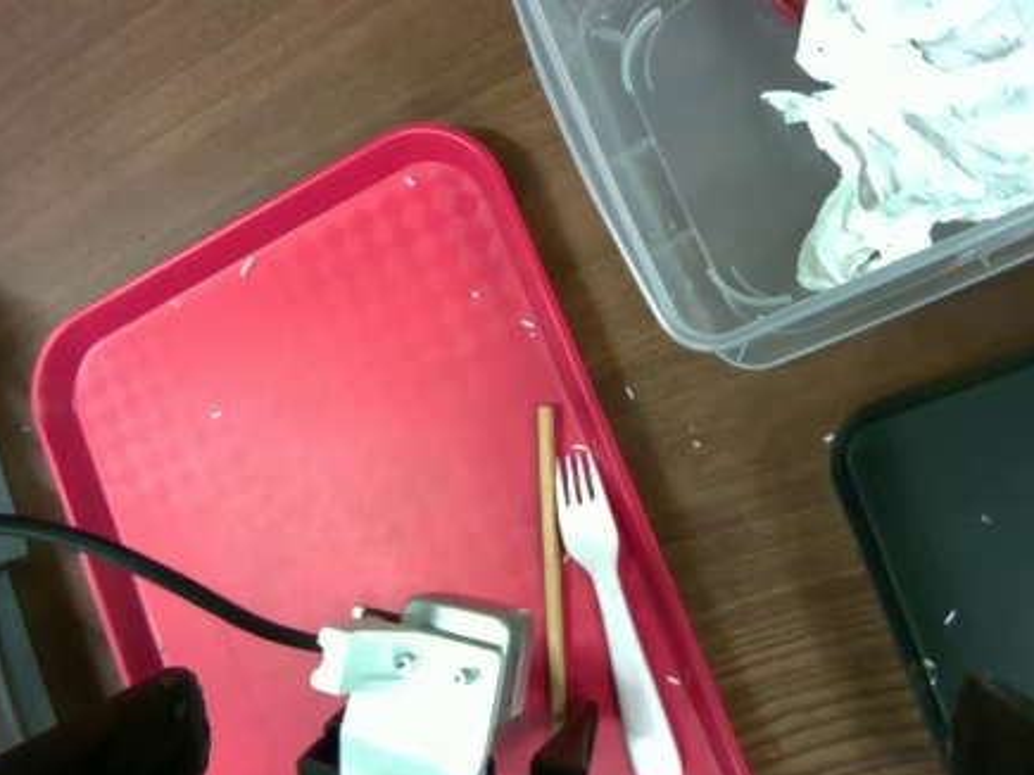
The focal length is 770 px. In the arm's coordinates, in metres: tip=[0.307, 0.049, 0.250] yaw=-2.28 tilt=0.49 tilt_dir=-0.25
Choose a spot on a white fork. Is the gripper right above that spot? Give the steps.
White fork: at (590, 536)
Where the gripper would land: (711, 509)
Offset right in the image ~ -0.054 m
Offset up in the image ~ -0.014 m
Image right, in the arm's axes = (cos(yaw), sin(yaw)) = (cos(-2.28), sin(-2.28)) = (-0.651, -0.759)
Image up, in the arm's axes = (-sin(yaw), cos(yaw)) = (0.759, -0.651)
Move = offset right * image right + offset up * image up = -0.054 * (-0.651, -0.759) + (-0.014) * (0.759, -0.651) = (0.025, 0.050) m
Target = tip + move = (0.307, 0.049) + (0.025, 0.050) = (0.332, 0.099) m
Length of the move = sqrt(0.025**2 + 0.050**2) = 0.056 m
Lined up (within 0.02 m)? 0.056 >= 0.02, so no
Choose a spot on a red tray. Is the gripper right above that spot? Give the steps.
Red tray: at (288, 393)
Where the gripper would land: (711, 509)
Offset right in the image ~ -0.217 m
Offset up in the image ~ 0.052 m
Image right, in the arm's axes = (cos(yaw), sin(yaw)) = (cos(-2.28), sin(-2.28)) = (-0.651, -0.759)
Image up, in the arm's axes = (-sin(yaw), cos(yaw)) = (0.759, -0.651)
Move = offset right * image right + offset up * image up = -0.217 * (-0.651, -0.759) + 0.052 * (0.759, -0.651) = (0.181, 0.131) m
Target = tip + move = (0.307, 0.049) + (0.181, 0.131) = (0.488, 0.180) m
Length of the move = sqrt(0.181**2 + 0.131**2) = 0.223 m
Lined up (within 0.02 m)? 0.223 >= 0.02, so no
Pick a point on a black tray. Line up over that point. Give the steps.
Black tray: at (980, 462)
Where the gripper would land: (711, 509)
Offset right in the image ~ 0.111 m
Offset up in the image ~ 0.023 m
Image right, in the arm's axes = (cos(yaw), sin(yaw)) = (cos(-2.28), sin(-2.28)) = (-0.651, -0.759)
Image up, in the arm's axes = (-sin(yaw), cos(yaw)) = (0.759, -0.651)
Move = offset right * image right + offset up * image up = 0.111 * (-0.651, -0.759) + 0.023 * (0.759, -0.651) = (-0.055, -0.099) m
Target = tip + move = (0.307, 0.049) + (-0.055, -0.099) = (0.252, -0.050) m
Length of the move = sqrt((-0.055)**2 + (-0.099)**2) = 0.113 m
Lined up to begin with (within 0.02 m)? 0.113 >= 0.02, so no
